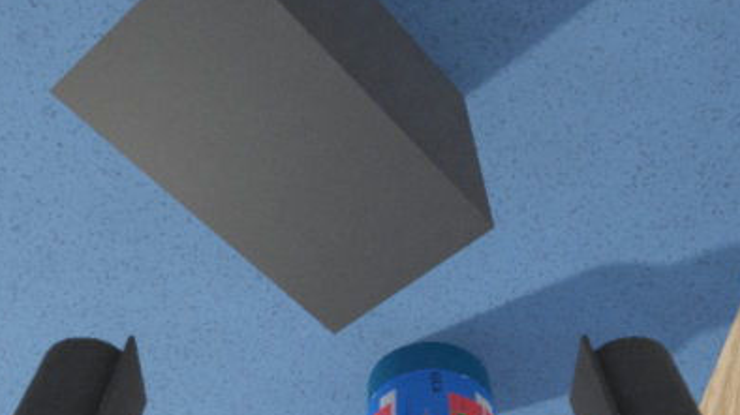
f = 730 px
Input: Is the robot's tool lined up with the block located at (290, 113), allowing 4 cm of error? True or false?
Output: True
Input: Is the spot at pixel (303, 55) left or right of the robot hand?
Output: Left, judging by the image.
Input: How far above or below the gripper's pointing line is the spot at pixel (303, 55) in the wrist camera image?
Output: Around 2.7 cm up, I think.
